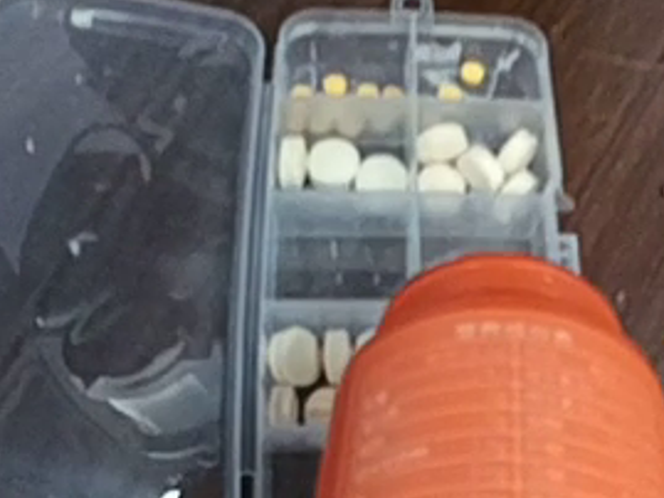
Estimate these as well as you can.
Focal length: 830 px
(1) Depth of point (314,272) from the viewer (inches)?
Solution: About 7.1 in
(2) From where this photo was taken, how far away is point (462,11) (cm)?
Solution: About 22.2 cm
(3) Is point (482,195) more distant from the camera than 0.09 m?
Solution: Yes
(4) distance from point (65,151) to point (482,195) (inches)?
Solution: About 4.0 in
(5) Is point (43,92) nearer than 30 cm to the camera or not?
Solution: Yes
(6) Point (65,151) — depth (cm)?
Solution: About 20.3 cm
